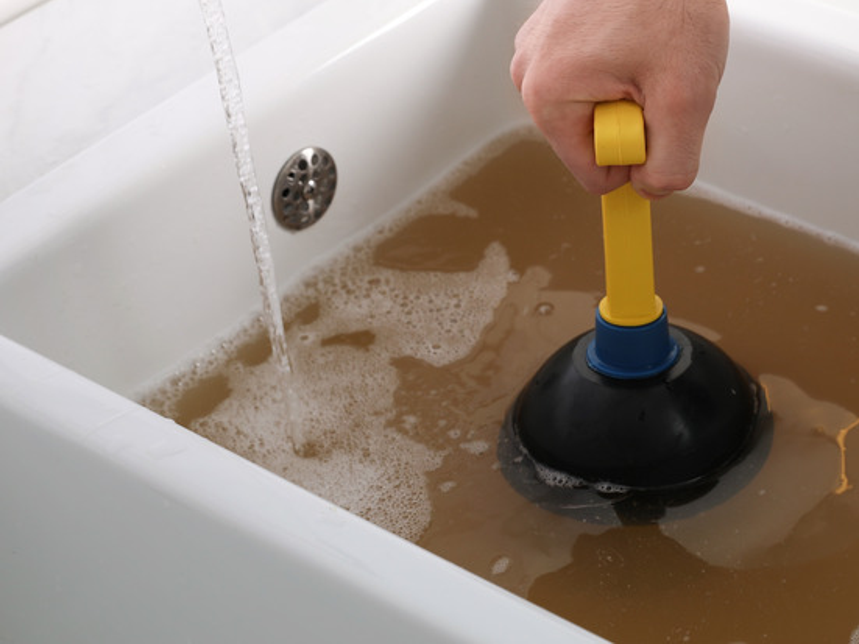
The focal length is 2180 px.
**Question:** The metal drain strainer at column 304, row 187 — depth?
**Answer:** roughly 116.6 centimeters

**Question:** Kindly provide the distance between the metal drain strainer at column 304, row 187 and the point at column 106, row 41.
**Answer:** roughly 14.6 centimeters

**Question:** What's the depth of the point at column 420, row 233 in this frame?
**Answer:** roughly 120.3 centimeters

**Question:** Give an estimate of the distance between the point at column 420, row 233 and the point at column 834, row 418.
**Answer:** roughly 27.1 centimeters

